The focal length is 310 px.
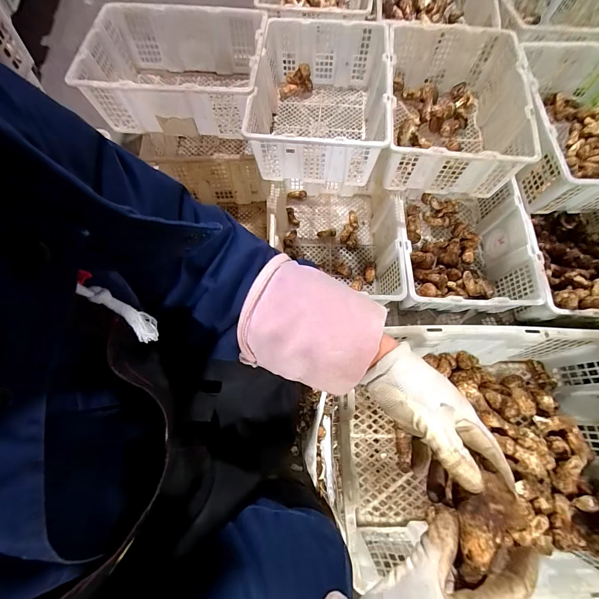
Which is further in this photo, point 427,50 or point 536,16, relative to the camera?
point 536,16

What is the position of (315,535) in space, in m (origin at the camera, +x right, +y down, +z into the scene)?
(0.019, 0.278, 0.360)

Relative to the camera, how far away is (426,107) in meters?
0.870

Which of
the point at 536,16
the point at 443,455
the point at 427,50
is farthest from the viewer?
the point at 536,16

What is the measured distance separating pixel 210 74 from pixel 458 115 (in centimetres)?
82.1

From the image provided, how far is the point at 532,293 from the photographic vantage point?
0.813 meters

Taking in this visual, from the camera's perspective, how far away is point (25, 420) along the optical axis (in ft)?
0.443

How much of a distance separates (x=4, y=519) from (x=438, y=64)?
50.51 inches

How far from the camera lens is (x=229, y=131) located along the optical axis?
93.7 centimetres

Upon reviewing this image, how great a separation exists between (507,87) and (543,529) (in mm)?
1023

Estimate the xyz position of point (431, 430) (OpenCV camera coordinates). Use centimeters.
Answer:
(12.1, 12.0, 28.0)

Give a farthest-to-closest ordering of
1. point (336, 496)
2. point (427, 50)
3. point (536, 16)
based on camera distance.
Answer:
point (536, 16) → point (427, 50) → point (336, 496)

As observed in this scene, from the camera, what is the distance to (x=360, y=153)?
2.425 ft

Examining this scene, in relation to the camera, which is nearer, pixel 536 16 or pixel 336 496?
pixel 336 496

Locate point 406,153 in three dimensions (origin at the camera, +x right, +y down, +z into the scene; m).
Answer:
(0.256, -0.350, 0.734)

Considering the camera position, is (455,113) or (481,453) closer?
(481,453)

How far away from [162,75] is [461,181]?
3.394 feet

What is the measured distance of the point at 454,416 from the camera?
0.283 metres

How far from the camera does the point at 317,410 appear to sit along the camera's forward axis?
823mm

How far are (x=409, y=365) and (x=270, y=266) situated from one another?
167 millimetres

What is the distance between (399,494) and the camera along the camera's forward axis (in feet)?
1.850

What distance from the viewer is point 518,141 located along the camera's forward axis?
2.547 ft

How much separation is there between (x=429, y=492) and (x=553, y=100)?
1.216 m
